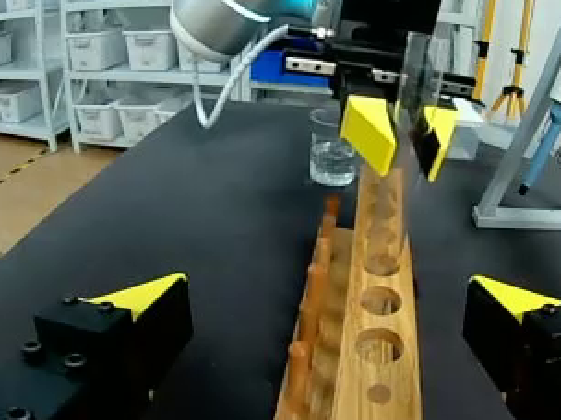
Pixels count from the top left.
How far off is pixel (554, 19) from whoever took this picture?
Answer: Roughly 1780 millimeters from the viewpoint.
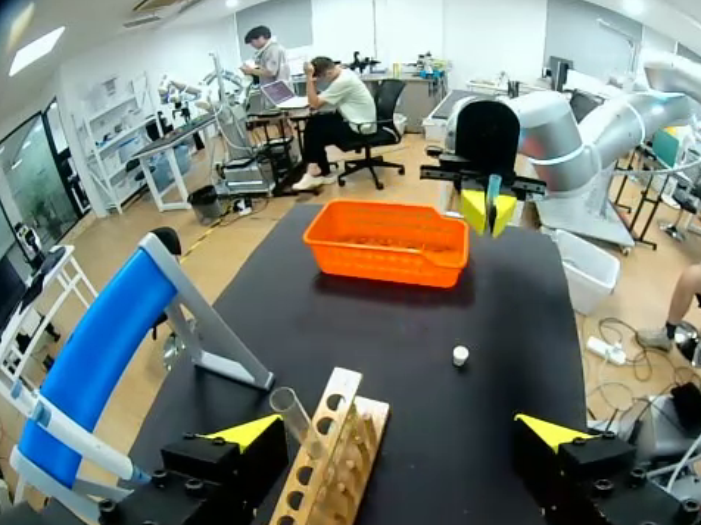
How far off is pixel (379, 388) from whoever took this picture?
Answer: Roughly 419 millimeters from the viewpoint.
